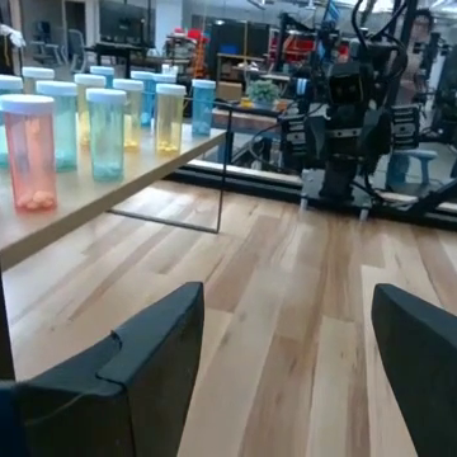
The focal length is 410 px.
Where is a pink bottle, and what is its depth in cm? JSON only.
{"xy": [26, 109], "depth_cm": 20.5}
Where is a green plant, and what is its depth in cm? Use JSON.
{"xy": [263, 90], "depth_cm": 191.8}
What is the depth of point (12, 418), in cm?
3.4
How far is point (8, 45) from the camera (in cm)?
394.0
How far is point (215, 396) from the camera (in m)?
0.309
